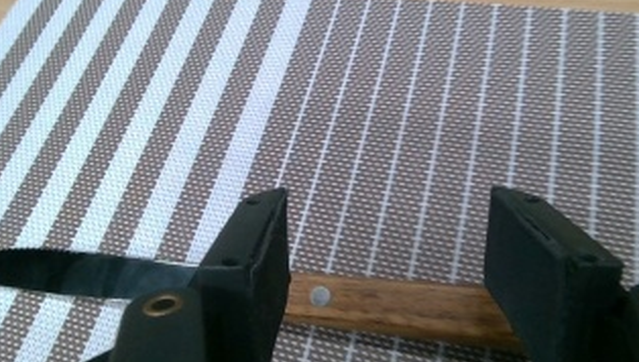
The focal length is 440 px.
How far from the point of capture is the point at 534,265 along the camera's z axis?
77 millimetres

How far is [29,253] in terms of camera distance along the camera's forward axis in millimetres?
165

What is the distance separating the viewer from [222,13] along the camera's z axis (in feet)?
0.65

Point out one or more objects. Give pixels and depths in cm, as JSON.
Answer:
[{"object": "striped placemat", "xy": [489, 100], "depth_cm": 15.5}]

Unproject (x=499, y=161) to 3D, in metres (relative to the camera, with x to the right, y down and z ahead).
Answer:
(0.061, -0.006, 0.145)

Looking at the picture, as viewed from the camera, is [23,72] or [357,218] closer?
[357,218]

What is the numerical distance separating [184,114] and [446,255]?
0.11 m

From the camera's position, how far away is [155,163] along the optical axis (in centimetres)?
17.1

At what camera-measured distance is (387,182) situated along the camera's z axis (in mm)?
150

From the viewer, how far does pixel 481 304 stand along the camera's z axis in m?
0.10

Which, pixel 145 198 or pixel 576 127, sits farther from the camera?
pixel 145 198

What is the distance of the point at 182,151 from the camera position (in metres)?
0.17

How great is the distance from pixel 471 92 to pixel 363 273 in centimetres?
7.7

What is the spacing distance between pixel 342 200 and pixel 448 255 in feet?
0.13

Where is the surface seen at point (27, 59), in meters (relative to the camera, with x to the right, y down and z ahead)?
(-0.132, -0.055, 0.210)

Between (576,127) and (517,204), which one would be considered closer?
(517,204)

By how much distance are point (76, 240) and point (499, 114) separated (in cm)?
15.7

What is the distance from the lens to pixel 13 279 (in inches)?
6.36
